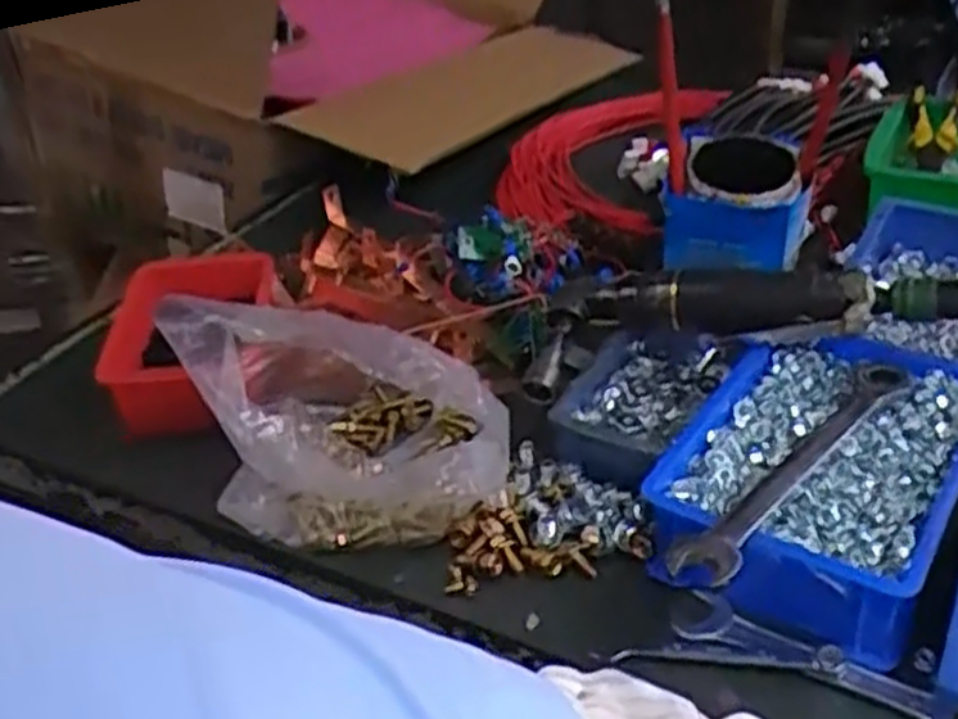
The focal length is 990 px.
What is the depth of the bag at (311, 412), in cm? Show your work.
Edges: (189, 378), (508, 412)
Real span ≈ 18.6 cm
Apparent span = √((508 − 189)² + (412 − 378)²) = 321 px
Distance = focal length × real span ÷ apparent span = 990 × 18.6 ÷ 321 = 57.4 cm
